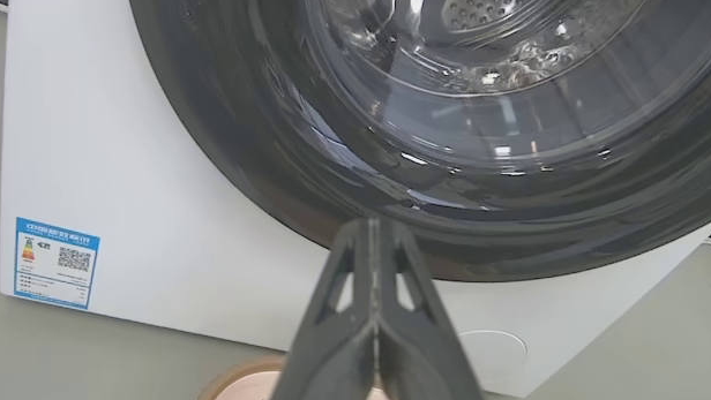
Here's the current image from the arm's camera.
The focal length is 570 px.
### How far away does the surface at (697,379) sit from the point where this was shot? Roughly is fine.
It's roughly 0.87 meters from the lens.

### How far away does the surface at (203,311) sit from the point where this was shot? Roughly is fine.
It's roughly 0.57 meters from the lens.

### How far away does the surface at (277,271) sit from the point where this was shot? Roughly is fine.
It's roughly 0.53 meters from the lens.

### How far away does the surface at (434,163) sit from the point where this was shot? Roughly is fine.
It's roughly 0.43 meters from the lens.

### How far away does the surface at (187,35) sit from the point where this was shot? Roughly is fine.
It's roughly 0.34 meters from the lens.

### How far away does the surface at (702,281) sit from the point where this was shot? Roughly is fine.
It's roughly 1.06 meters from the lens.

